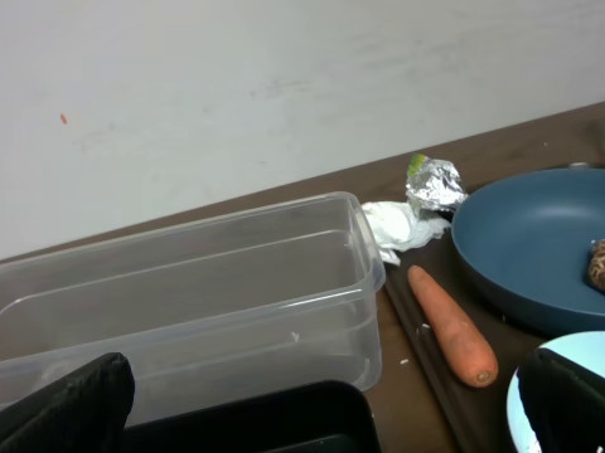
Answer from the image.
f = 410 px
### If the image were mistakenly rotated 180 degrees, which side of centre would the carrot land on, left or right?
left

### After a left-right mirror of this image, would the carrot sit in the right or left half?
left

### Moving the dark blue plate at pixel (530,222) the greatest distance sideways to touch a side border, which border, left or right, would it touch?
left

